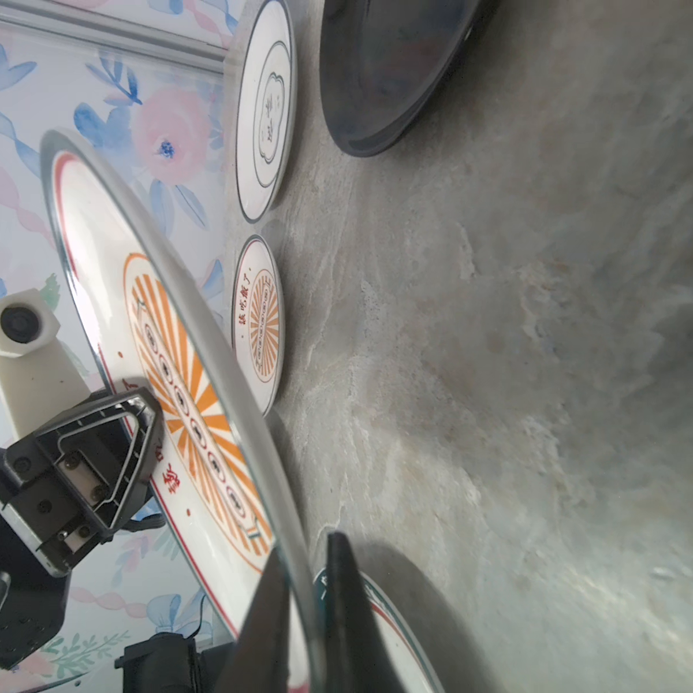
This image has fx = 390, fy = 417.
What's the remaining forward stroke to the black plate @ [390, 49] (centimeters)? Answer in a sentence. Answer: The gripper's remaining advance to be level with the black plate @ [390, 49] is 19.4 centimeters.
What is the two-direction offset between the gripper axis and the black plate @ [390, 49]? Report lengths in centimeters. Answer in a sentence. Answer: The alignment correction needed for the black plate @ [390, 49] in the gripper frame is 4.6 centimeters right and 12.9 centimeters up.
